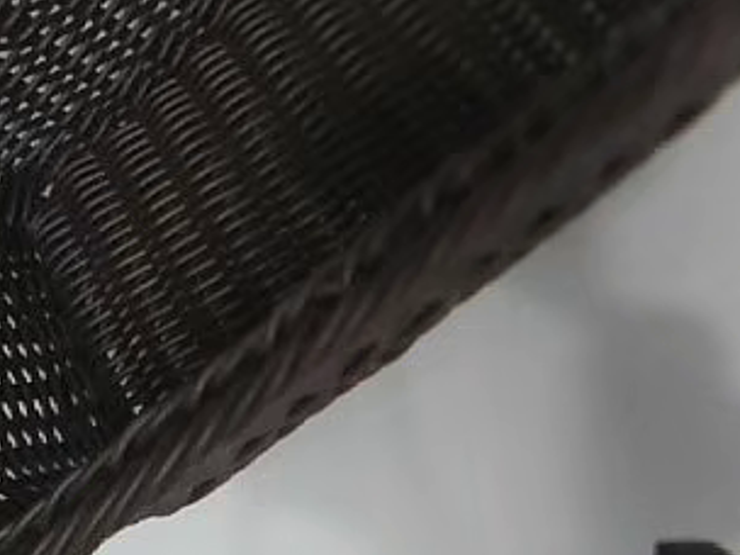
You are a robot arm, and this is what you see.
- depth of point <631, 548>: 12.3 inches.
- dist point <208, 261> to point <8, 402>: 2.9 inches.
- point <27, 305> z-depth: 15.4 inches.
